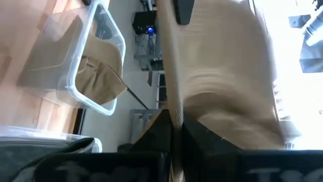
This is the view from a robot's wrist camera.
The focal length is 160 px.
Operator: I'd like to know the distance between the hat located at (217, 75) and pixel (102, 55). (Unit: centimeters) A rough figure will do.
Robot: 40 cm
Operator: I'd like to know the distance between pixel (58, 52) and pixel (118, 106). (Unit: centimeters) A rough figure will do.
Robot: 239 cm
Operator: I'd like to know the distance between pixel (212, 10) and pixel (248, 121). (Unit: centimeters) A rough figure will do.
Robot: 12 cm
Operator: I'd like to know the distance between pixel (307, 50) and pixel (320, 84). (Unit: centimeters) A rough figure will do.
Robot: 52 cm
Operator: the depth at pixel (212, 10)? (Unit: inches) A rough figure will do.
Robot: 7 in
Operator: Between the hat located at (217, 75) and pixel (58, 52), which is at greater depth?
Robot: pixel (58, 52)
